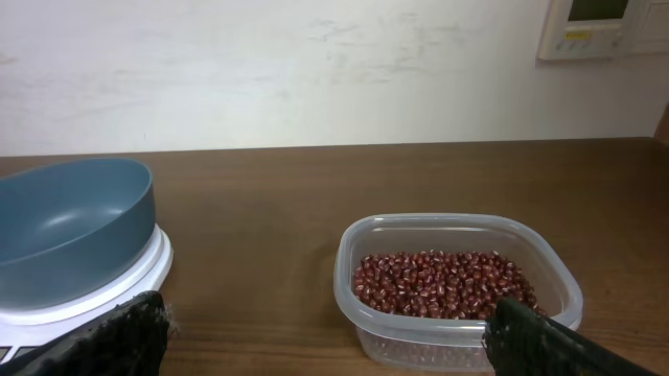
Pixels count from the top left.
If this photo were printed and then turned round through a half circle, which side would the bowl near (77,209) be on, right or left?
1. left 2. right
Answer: 2.
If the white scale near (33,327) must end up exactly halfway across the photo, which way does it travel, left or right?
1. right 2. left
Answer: 1.
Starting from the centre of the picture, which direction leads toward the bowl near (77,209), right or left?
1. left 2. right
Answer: 1.
